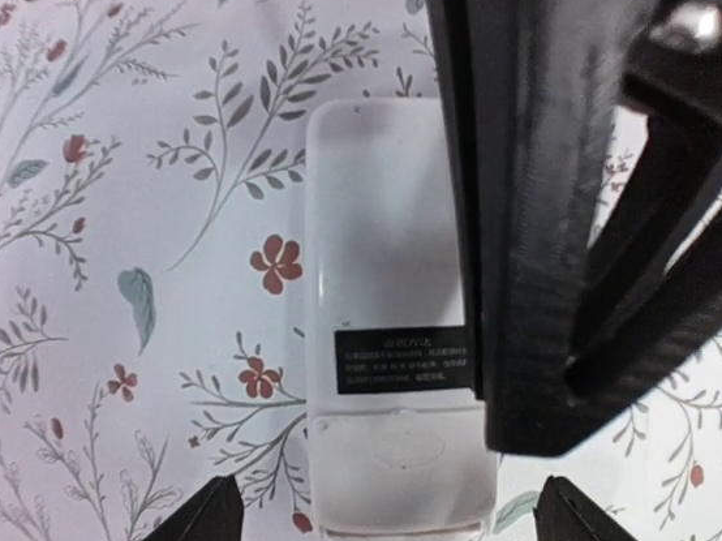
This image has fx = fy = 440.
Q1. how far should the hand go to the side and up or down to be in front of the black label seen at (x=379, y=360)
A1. 0.3 centimeters to the left and 1.9 centimeters up

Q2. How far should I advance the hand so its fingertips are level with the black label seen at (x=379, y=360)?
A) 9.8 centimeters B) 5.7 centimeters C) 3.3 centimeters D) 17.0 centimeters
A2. C

